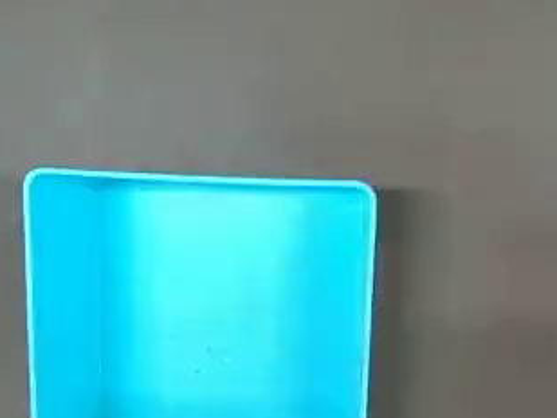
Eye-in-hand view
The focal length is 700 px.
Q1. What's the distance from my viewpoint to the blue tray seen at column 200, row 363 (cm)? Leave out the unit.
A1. 59.8

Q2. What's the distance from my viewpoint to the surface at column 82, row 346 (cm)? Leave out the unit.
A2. 57.8

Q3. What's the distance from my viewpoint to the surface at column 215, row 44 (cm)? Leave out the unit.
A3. 57.9

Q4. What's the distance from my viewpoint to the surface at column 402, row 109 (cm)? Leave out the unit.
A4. 56.2

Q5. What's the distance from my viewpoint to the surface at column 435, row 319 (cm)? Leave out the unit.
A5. 56.8

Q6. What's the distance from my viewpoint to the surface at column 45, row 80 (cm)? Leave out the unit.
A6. 60.0

